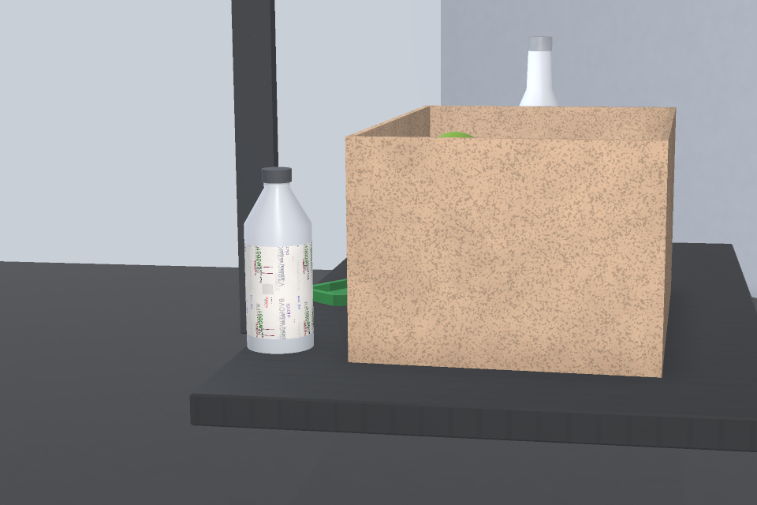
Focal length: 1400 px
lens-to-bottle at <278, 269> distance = 1.38 meters
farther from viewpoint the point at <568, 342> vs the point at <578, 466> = the point at <578, 466>
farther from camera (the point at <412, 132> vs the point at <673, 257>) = the point at <673, 257>
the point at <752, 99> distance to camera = 5.52 meters
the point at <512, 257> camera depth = 1.31 meters
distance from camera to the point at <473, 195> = 1.30 meters
